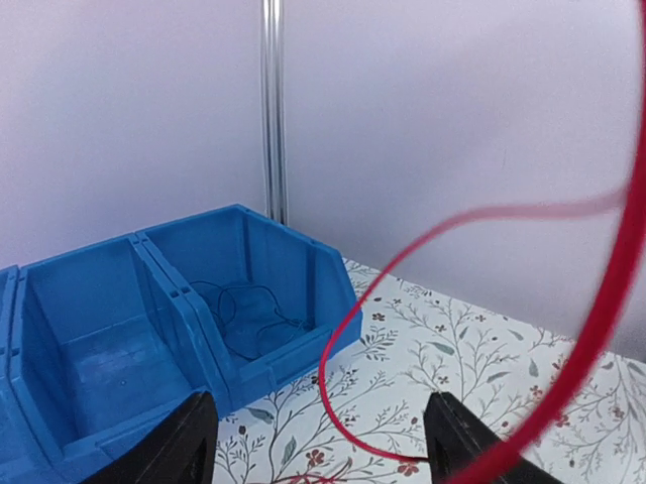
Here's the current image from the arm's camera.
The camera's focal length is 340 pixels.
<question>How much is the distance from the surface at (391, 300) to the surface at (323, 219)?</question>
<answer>Approximately 0.25 m.</answer>
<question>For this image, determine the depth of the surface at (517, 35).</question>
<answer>It's 0.33 m away.</answer>
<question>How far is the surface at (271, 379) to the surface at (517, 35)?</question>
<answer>0.48 m or so.</answer>
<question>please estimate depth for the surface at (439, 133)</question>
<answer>Around 0.45 m.</answer>
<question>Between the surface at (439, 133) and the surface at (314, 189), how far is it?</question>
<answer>Straight line: 0.27 m.</answer>
